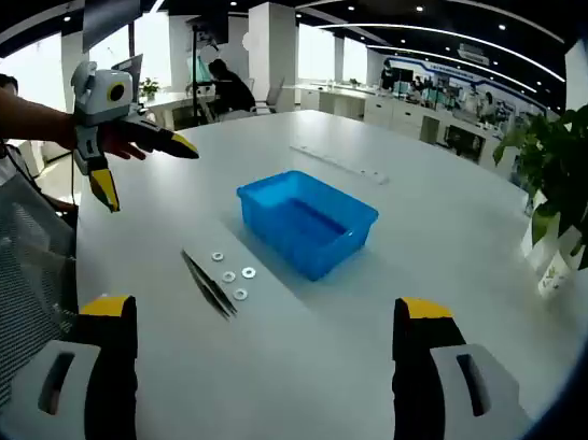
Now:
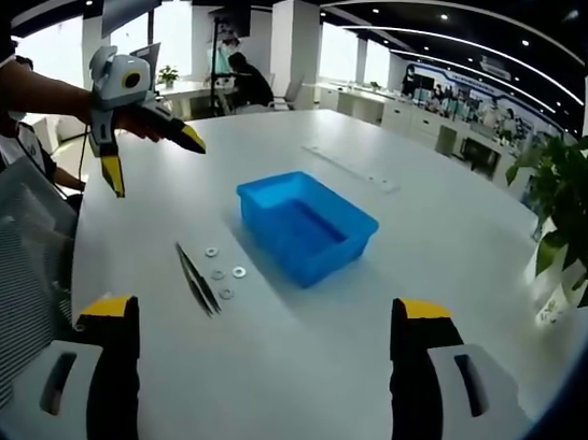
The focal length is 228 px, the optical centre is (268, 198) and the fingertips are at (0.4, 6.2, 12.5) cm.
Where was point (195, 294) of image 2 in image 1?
[209, 298]
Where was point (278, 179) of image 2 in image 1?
[275, 178]
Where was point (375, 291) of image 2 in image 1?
[379, 278]
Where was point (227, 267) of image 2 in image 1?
[236, 269]
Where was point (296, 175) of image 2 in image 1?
[292, 174]
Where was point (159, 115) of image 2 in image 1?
[146, 127]
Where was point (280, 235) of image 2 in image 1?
[284, 233]
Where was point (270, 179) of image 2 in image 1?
[268, 179]
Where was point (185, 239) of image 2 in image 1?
[190, 246]
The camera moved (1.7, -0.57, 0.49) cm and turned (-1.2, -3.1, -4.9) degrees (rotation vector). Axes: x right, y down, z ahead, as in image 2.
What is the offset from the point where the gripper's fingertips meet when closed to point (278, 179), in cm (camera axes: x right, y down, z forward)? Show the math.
In image 1: (275, 178)
Lens distortion: small
With the camera's turn undone = (275, 178) rotated by (1.2, 3.1, 4.9) degrees = (289, 174)
Disparity in x = 289 - 278 = 11 px
Pixels from centre = 289 - 268 = 21 px
Depth = (focal length * move right - pixels from centre * move ahead) / disparity = (228 * 1.7 - 21 * 0.49) / 11 = (387.6 - 10.29) / 11 = 377.31 / 11 = 34.3 cm
Right of the camera = (x - centre x) * depth / focal length = (278 - 268) * 34.3 / 228 = 1.5 cm
Down from the camera = (y - centre y) * depth / focal length = (179 - 198) * 34.3 / 228 = -2.9 cm
From the fingertips = (right, down, depth) - fingertips = (1.5, -2.9, 34.3) - (0.4, 6.2, 12.5) = (1.1, -9.1, 21.8) cm
Between the fingers? no
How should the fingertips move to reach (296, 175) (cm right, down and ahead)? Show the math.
In image 1: (292, 174)
Lens distortion: too large to triangulate
Depth ~ 37.0 cm
Right of the camera ~ 4.7 cm
Down from the camera ~ -3.7 cm
From the fingertips = (right, down, depth) - fingertips = (4.7, -3.7, 37.0) - (0.4, 6.2, 12.5) = (4.3, -9.9, 24.5) cm
Between the fingers? no
